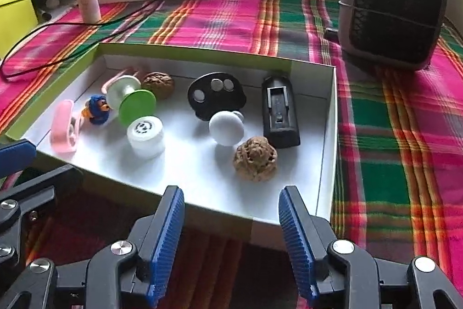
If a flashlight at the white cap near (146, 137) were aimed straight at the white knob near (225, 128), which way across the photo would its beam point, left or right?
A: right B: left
A: right
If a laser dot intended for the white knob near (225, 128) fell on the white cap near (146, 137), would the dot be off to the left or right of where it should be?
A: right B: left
B: left
